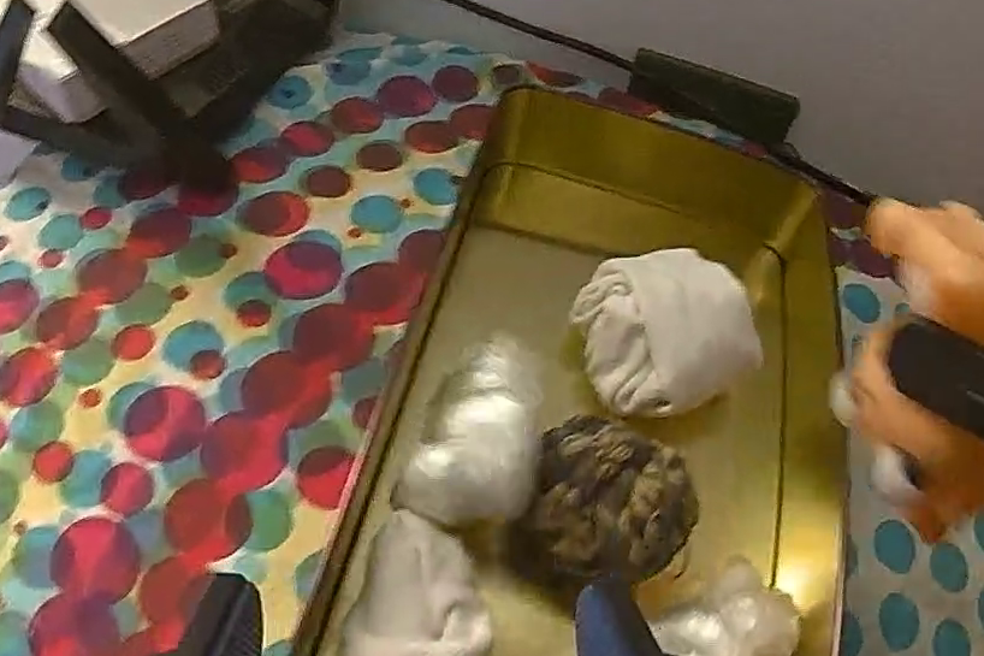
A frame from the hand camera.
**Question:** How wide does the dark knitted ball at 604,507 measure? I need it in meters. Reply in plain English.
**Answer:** The dark knitted ball at 604,507 is roughly 0.049 meters across.

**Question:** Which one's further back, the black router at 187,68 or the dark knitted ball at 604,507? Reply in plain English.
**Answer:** As for the black router at 187,68 and the dark knitted ball at 604,507, the farther away is the black router.

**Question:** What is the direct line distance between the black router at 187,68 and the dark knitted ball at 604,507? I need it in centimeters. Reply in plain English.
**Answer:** The direct distance between the black router at 187,68 and the dark knitted ball at 604,507 works out to 27.7 centimeters.

